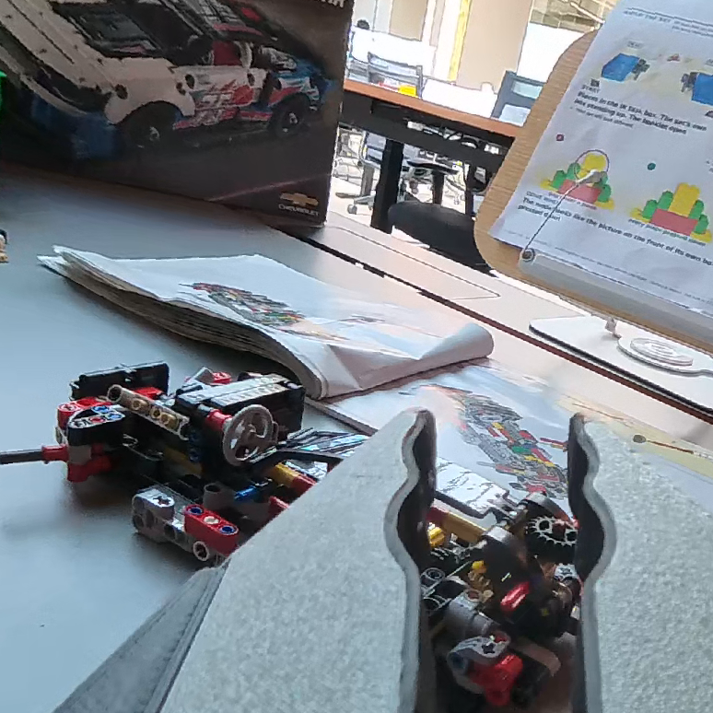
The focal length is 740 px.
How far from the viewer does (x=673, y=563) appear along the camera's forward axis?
0.09 meters

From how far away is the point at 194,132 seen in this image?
3.038 ft

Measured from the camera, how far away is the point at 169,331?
1.695 ft

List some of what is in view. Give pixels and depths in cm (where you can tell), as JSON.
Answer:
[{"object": "small black-and-red brick assembly", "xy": [505, 605], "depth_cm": 21.0}, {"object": "open instruction booklet", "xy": [289, 318]}]

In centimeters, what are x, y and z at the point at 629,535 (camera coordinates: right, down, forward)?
(3.7, 2.4, 9.3)

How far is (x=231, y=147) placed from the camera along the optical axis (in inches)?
36.80

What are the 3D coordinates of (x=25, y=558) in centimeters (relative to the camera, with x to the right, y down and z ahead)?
(-11.1, 7.4, 27.5)

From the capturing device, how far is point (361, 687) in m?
0.07

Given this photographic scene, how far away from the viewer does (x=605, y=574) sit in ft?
0.28

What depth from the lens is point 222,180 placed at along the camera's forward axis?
0.94 m

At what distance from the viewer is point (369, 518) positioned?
103mm
